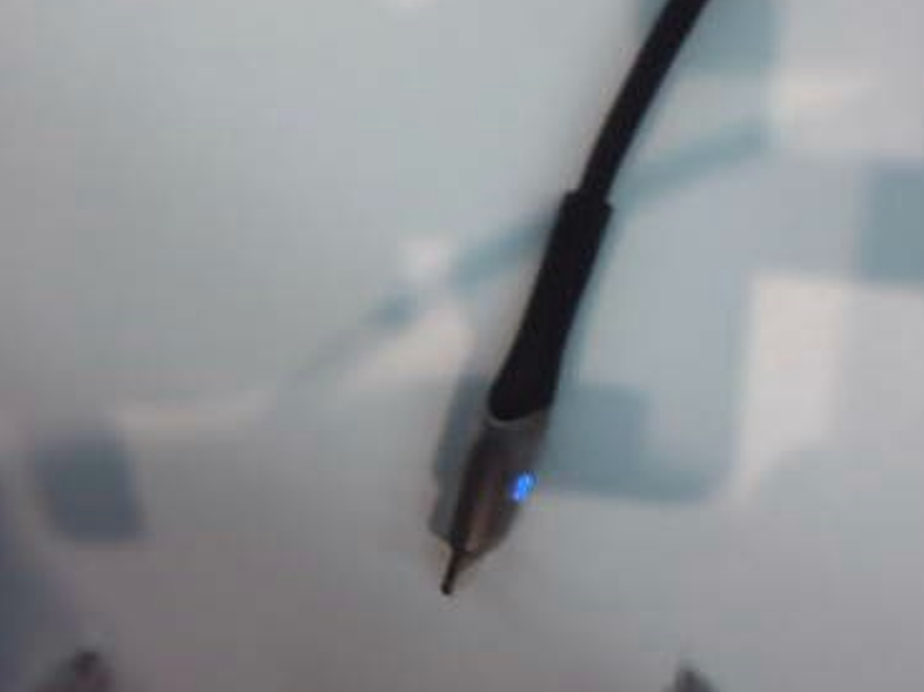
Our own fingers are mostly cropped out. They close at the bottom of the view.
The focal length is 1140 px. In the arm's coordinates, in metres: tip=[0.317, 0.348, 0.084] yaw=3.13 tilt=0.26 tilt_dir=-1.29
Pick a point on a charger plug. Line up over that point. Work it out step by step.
Charger plug: pixel (492, 494)
Spot straight below the gripper: (455, 420)
Gap right in the image ~ 0.005 m
Gap up in the image ~ -0.008 m
Image right, in the arm's axes = (cos(yaw), sin(yaw)) = (cos(3.13), sin(3.13)) = (-1.000, 0.012)
Image up, in the arm's axes = (-sin(yaw), cos(yaw)) = (-0.012, -1.000)
Move = gap right * image right + gap up * image up = 0.005 * (-1.000, 0.012) + (-0.008) * (-0.012, -1.000) = (-0.005, 0.008) m
Target = tip + move = (0.317, 0.348) + (-0.005, 0.008) = (0.312, 0.356) m
Length of the move = sqrt((-0.005)**2 + 0.008**2) = 0.009 m
Lined up before moving (within 0.02 m)? 0.009 < 0.02, so yes
